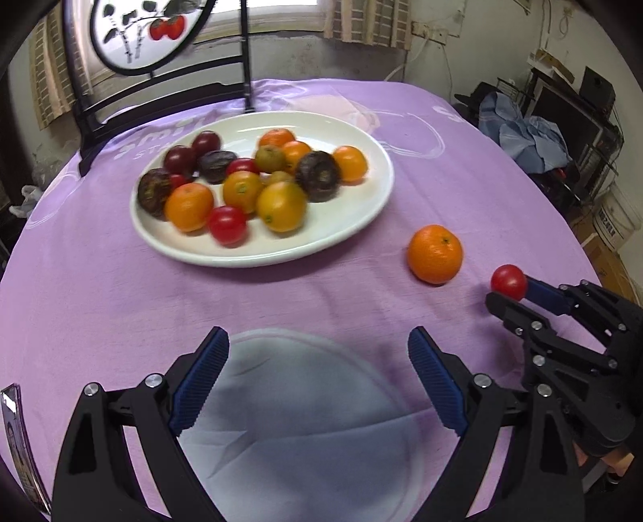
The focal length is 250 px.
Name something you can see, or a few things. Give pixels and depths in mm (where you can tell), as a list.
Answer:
- small card (15, 433)
- loose orange (434, 253): 161 mm
- black-framed round painted screen (140, 36)
- white oval plate (361, 209)
- red tomato (508, 281): 133 mm

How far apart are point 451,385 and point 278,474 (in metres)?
0.110

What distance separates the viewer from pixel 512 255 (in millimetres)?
197

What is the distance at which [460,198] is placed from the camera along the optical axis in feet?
0.784

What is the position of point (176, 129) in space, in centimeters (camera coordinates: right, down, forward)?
(-23.6, -22.6, 31.9)

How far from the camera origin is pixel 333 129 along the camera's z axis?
27.4 cm

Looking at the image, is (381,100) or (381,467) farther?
(381,100)

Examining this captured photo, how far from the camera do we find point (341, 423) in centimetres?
12.4

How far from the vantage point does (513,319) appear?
0.381 ft

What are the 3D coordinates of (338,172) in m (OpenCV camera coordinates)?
(0.018, -0.081, 0.207)

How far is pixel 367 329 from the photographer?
0.159 m

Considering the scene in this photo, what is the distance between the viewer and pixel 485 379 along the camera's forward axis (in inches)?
2.63

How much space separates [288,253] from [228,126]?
23.9cm

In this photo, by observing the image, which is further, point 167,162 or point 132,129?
point 132,129

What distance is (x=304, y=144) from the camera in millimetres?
215

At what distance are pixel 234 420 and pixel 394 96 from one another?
0.560 m

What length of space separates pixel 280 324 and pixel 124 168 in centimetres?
32.9

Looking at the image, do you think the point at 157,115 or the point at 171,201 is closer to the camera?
the point at 171,201
